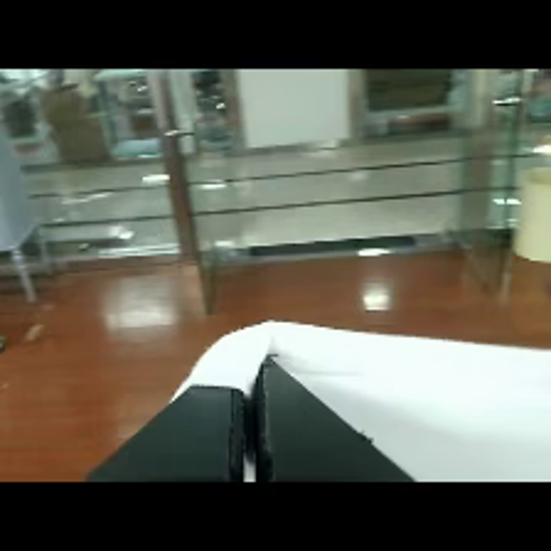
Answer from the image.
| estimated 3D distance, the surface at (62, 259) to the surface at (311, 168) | 23.0 in |
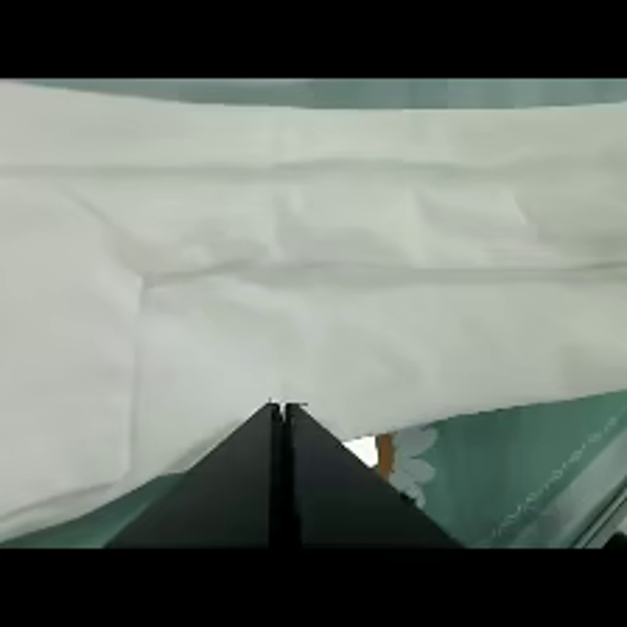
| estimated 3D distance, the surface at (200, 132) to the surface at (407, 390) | 7.7 in |
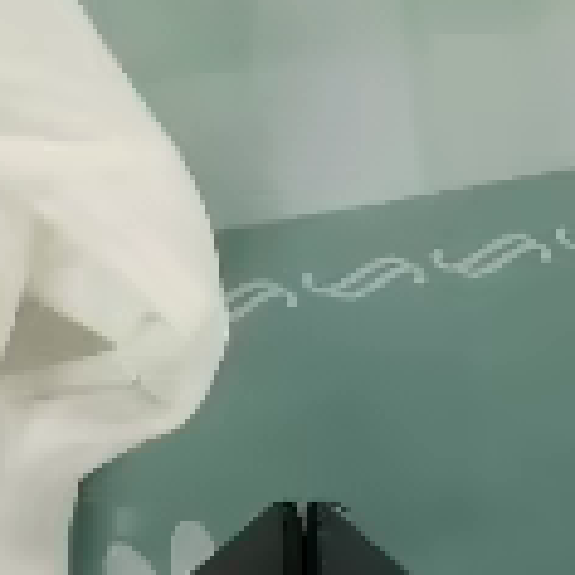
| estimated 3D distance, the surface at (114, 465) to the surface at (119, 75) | 3.9 in |
